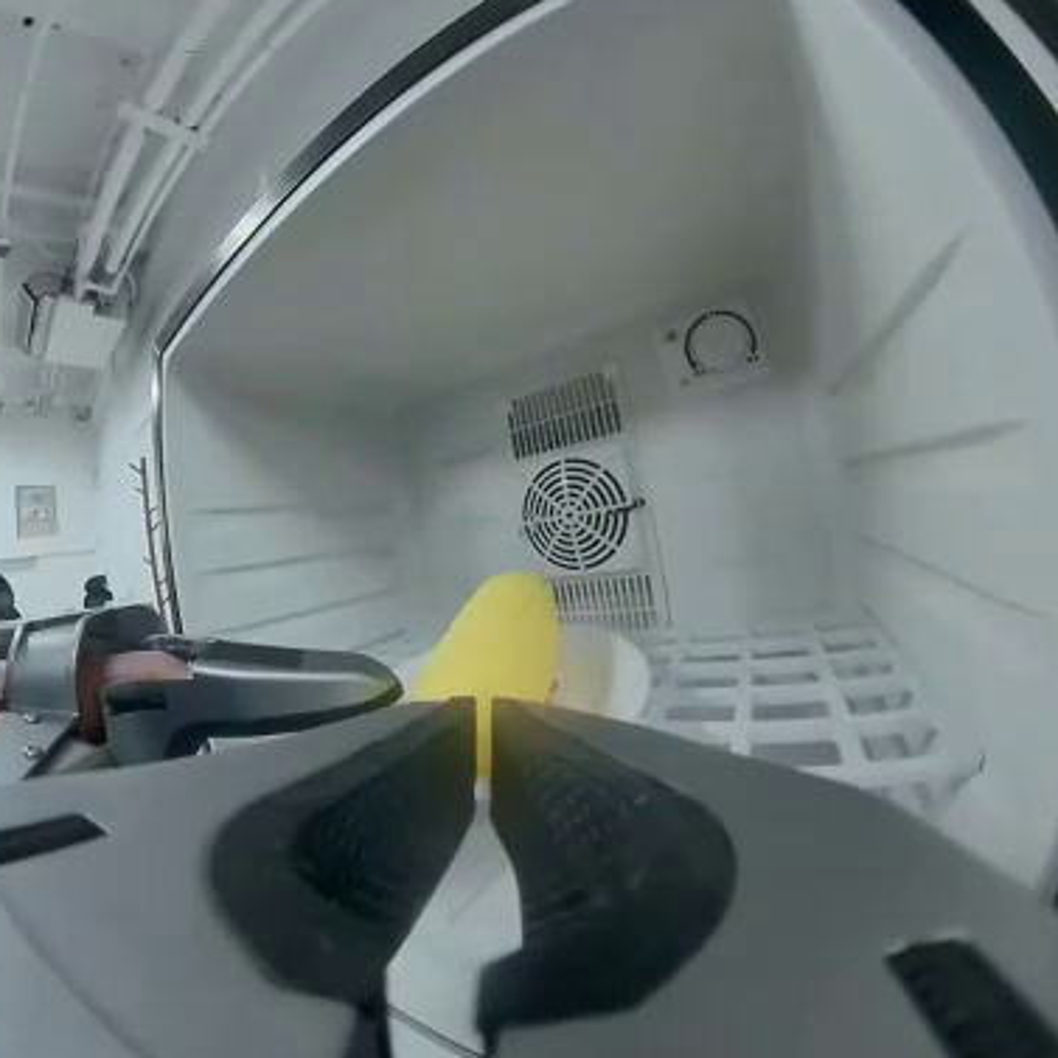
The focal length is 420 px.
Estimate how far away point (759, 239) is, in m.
0.192
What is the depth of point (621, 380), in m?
0.284
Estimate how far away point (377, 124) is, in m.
0.123
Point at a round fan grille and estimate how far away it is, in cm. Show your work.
Pixel: (582, 514)
Edge pixels: (535, 474), (614, 554)
Size in the image = sqrt((614 - 535)**2 + (554 - 474)**2) = 112 px
Real size ~ 8.2 cm
Depth = focal length * real size / size in the image = 420 * 8.2 / 112 = 30.7 cm
